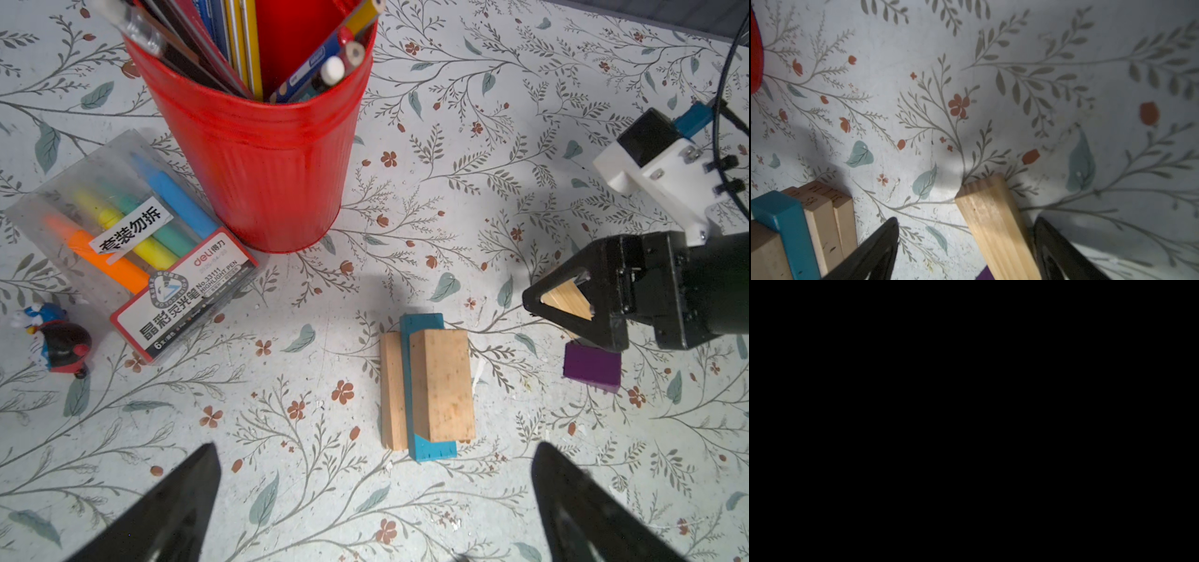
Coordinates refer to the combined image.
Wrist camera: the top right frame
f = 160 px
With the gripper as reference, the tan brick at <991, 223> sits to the right.
